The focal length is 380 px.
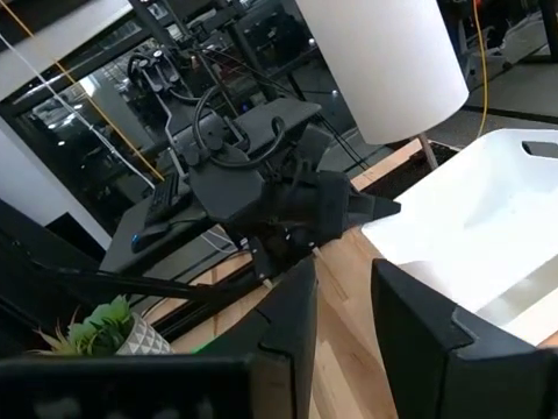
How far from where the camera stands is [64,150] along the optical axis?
3.501 meters

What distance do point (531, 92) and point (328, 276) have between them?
2.861m

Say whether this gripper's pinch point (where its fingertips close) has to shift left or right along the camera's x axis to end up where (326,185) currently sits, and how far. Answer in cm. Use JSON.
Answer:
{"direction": "right", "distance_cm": 2.7}

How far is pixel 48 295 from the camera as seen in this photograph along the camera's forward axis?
63.3 cm

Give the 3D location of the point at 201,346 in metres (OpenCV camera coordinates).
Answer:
(-0.130, 0.235, 0.659)

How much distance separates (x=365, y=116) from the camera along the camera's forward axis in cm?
50.2

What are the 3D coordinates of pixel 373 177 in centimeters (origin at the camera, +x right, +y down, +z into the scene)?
(21.1, -7.0, 81.7)

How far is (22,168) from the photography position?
3254 millimetres

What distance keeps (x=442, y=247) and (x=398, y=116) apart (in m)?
0.173

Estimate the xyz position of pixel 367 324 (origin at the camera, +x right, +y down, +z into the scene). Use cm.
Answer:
(11.9, 15.1, 48.9)

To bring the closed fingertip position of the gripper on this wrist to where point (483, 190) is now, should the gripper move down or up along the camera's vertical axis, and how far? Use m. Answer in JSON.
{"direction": "up", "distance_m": 0.042}

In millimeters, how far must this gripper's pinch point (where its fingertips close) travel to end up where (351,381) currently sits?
377

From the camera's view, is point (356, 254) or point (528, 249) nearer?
point (528, 249)

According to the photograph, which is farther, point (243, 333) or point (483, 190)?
point (483, 190)

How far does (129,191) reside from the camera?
3.708m

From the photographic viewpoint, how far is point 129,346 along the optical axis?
53.7 cm

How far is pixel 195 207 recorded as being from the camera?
1.131 metres

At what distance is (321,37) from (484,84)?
3.272 m

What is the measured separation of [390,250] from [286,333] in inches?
15.04

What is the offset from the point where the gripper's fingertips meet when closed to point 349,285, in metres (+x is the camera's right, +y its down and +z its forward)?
(0.089, 0.098, 0.464)

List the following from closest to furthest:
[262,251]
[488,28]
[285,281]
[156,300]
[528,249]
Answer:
1. [285,281]
2. [528,249]
3. [262,251]
4. [156,300]
5. [488,28]

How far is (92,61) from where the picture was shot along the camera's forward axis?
3.370 meters

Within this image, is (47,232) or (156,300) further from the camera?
(47,232)

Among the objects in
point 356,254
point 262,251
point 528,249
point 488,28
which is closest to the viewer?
point 528,249

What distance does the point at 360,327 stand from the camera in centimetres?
49.0

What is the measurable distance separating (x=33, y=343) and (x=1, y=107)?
11.668ft

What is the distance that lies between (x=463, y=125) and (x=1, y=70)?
3.729 metres
